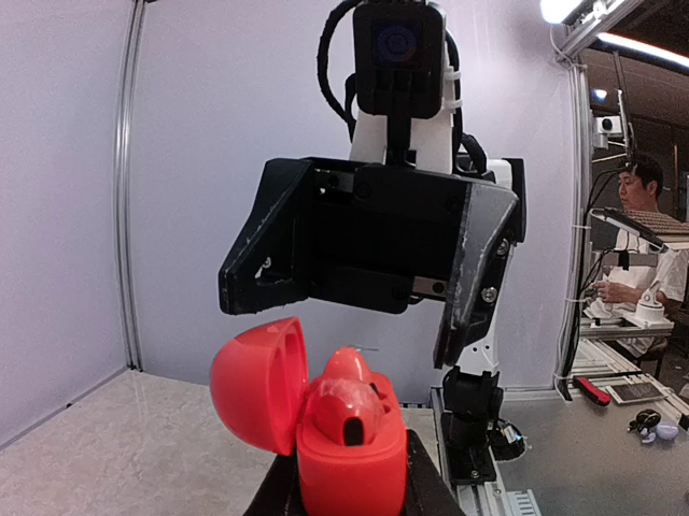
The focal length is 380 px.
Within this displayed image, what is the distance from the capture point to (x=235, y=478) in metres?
0.474

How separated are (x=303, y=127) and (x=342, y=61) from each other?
159mm

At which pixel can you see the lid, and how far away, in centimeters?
[256, 382], 6.1 centimeters

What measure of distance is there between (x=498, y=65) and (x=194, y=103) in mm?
656

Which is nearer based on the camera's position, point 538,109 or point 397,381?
point 538,109

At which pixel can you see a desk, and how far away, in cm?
(581, 446), 50.7 cm

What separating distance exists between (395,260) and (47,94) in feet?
2.561

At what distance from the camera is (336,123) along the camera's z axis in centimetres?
72.3

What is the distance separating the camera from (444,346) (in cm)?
11.3

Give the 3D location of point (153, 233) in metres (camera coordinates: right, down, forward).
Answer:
(-0.450, -0.059, 0.813)

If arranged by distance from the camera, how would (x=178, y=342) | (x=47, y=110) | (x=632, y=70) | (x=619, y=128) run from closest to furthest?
(x=47, y=110), (x=619, y=128), (x=178, y=342), (x=632, y=70)

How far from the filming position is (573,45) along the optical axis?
56.4cm

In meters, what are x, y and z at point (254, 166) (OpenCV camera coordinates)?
(-0.189, -0.192, 0.758)

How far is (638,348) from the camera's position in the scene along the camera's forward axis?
3.885 feet

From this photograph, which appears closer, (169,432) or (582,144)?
(169,432)

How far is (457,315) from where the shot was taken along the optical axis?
10.9 centimetres

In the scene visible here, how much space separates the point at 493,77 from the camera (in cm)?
66.6

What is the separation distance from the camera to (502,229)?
0.129 m

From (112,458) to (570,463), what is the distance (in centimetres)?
72.8
